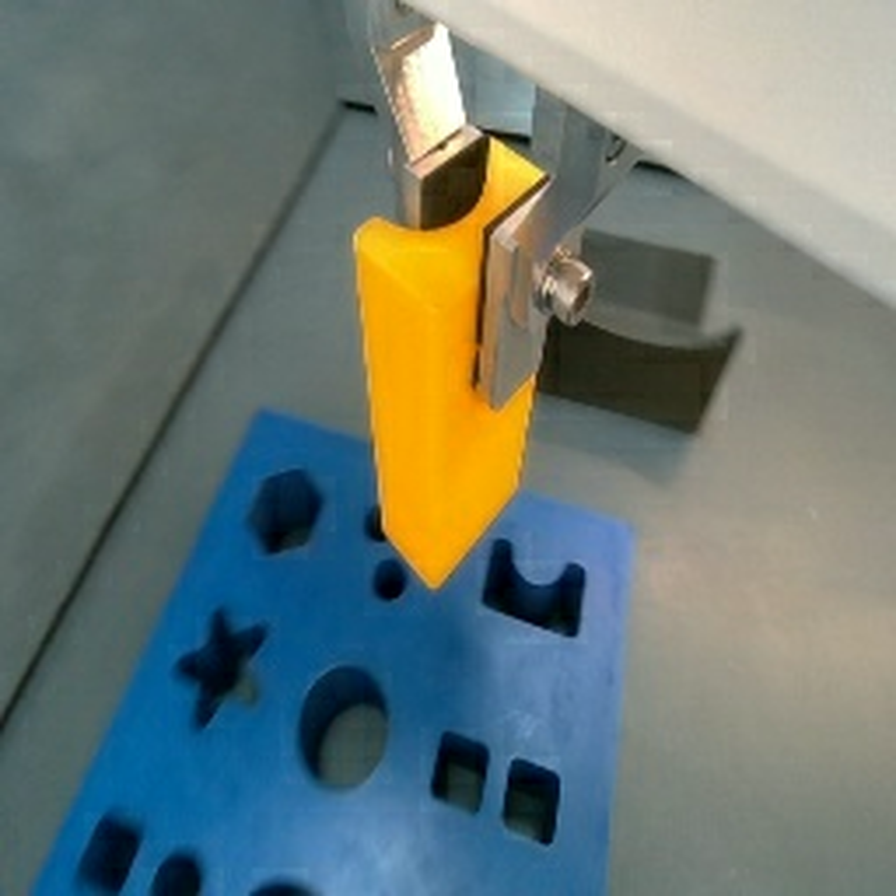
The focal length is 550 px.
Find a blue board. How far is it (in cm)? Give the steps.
Pixel: (491, 694)
Edge pixels: (147, 653), (621, 692)
Size in pixels = √((621 - 147)² + (692 - 653)²) = 476 px
Actual size ≈ 23.3 cm
Depth = focal length · actual size / size in pixels = 550 · 23.3 / 476 = 26.9 cm
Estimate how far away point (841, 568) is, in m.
0.339
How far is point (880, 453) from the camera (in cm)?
37.5
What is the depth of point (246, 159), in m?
0.450
